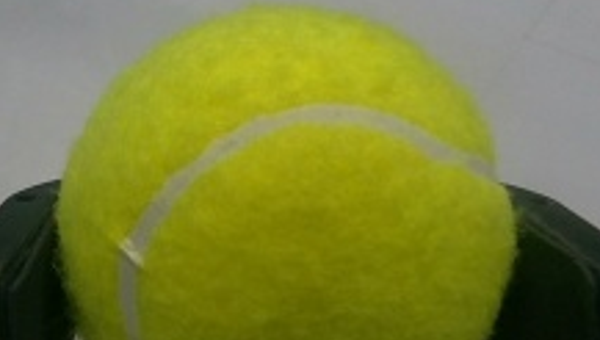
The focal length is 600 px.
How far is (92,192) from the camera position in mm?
60

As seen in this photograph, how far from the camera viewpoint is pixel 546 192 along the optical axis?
0.187 metres

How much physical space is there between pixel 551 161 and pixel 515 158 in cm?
1.1

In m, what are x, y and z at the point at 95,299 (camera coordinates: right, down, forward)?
(-0.022, 0.014, 0.061)

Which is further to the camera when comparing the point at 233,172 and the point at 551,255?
the point at 551,255

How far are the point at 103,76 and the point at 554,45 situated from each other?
0.173 metres

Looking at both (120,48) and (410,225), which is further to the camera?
(120,48)

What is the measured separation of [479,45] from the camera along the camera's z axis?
245 mm

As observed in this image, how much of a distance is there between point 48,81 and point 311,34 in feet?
0.524

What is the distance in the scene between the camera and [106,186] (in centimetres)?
5.8

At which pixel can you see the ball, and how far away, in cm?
[283, 236], 5.4 cm

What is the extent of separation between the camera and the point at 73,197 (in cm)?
6.4

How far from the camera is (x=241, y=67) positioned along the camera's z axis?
61 millimetres

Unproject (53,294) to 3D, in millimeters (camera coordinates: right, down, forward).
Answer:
(-32, 16, 73)

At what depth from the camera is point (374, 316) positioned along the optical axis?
0.184 ft

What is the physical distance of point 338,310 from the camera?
0.055 m

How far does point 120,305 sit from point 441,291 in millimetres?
31

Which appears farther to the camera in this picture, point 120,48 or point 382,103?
point 120,48
